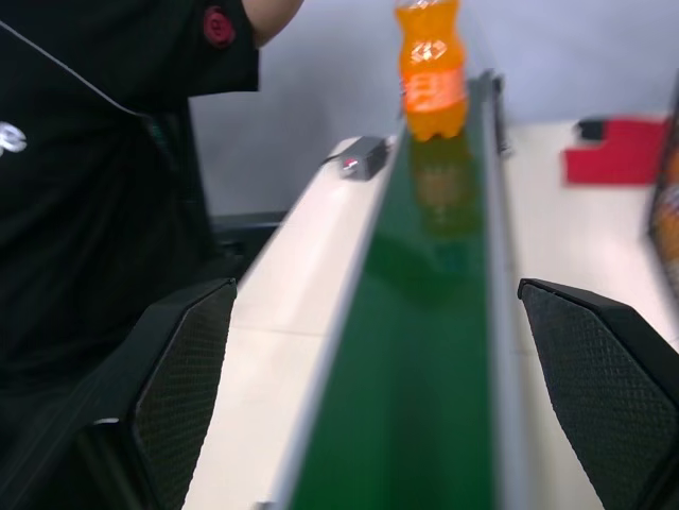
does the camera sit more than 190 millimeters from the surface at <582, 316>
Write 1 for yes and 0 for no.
0
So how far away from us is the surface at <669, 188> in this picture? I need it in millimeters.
Maybe 305 millimeters.
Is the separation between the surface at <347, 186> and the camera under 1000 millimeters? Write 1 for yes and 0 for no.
1
